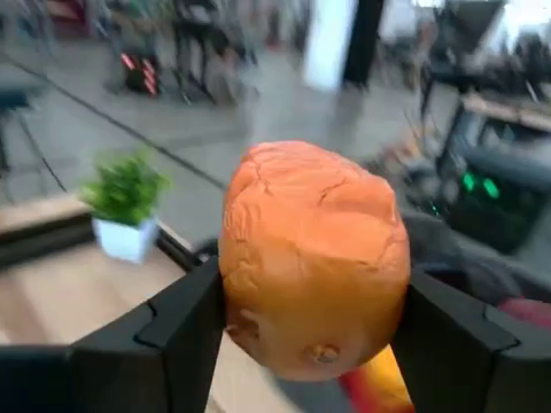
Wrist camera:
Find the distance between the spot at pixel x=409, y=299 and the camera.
9 centimeters
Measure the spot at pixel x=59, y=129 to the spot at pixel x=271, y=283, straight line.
354 centimeters
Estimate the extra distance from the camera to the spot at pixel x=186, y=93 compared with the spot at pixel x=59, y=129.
136 centimeters
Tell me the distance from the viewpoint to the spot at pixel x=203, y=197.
238 centimeters
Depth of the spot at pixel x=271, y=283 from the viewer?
8 centimeters
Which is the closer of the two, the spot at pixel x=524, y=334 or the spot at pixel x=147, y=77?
the spot at pixel x=524, y=334
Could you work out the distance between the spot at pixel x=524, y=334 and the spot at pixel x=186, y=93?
469 centimeters
